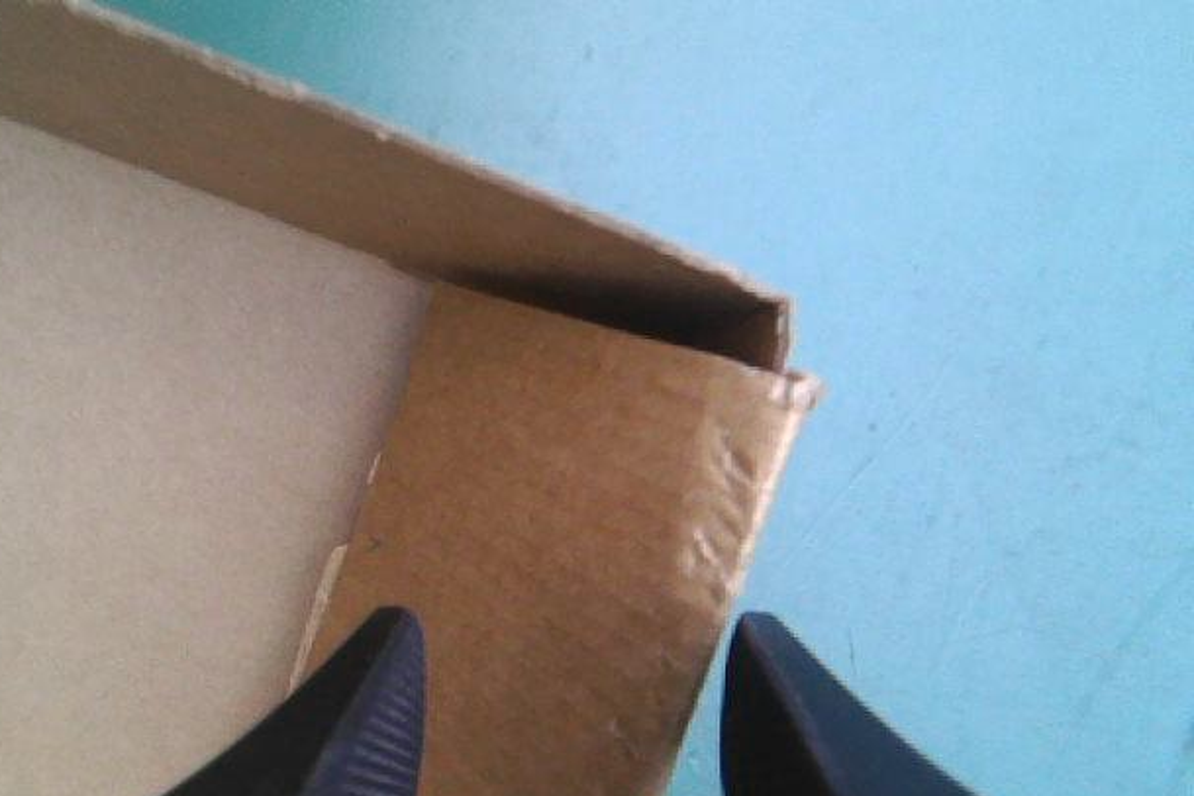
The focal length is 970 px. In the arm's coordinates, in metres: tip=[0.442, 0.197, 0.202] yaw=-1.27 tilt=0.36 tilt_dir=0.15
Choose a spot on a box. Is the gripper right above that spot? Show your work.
Box: at (246, 322)
Where the gripper would land: (567, 653)
Offset right in the picture ≈ -0.068 m
Offset up in the picture ≈ 0.054 m
Picture right, in the arm's axes = (cos(yaw), sin(yaw)) = (cos(-1.27), sin(-1.27)) = (0.296, -0.955)
Picture up, in the arm's axes = (-sin(yaw), cos(yaw)) = (0.955, 0.296)
Move = offset right * picture right + offset up * picture up = -0.068 * (0.296, -0.955) + 0.054 * (0.955, 0.296) = (0.031, 0.081) m
Target = tip + move = (0.442, 0.197) + (0.031, 0.081) = (0.473, 0.278) m
Length of the move = sqrt(0.031^2 + 0.081^2) = 0.087 m
Lined up (within 0.02 m)? 0.087 >= 0.02, so no
